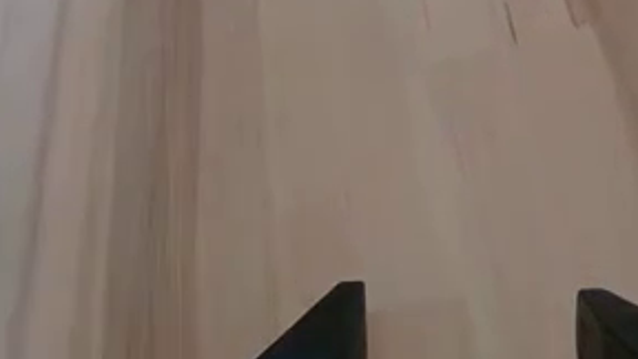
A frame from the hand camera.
Q: Relative to the camera, is the spot at (337, 333) nearer than the spot at (453, 304)?
A: yes
